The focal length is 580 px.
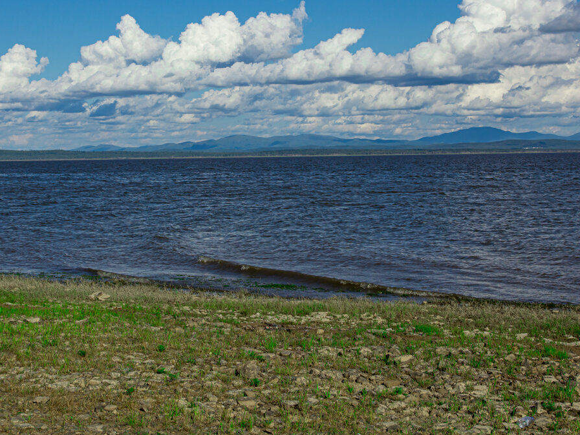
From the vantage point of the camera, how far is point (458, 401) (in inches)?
363

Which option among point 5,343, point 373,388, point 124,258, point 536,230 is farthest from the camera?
point 536,230

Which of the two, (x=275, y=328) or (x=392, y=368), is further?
(x=275, y=328)

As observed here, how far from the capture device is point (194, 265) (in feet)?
94.0

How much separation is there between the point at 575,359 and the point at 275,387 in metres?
6.13

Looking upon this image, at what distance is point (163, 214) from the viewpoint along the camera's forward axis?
49522mm

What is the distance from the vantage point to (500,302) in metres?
20.5

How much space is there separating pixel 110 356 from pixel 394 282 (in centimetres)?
1515

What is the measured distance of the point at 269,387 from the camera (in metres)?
9.79

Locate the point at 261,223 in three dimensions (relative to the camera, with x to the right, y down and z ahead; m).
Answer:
(-2.10, 0.43, 42.83)

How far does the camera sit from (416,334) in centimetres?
1372

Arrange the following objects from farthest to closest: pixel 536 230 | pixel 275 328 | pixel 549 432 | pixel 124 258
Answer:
pixel 536 230
pixel 124 258
pixel 275 328
pixel 549 432

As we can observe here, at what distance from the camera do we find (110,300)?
18.1 metres

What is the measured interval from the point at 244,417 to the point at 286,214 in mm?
39013

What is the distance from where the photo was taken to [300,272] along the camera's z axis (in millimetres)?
26464

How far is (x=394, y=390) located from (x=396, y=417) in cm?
99

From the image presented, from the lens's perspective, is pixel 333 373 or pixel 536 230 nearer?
pixel 333 373

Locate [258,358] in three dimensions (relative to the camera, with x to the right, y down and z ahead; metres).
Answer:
(-0.60, 2.75, 11.26)

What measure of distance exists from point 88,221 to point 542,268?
33.8 m

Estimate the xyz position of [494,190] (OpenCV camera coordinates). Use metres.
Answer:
(24.94, -3.23, 69.92)

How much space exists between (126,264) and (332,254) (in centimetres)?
1051

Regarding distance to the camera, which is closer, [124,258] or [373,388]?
[373,388]

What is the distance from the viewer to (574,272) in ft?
81.5
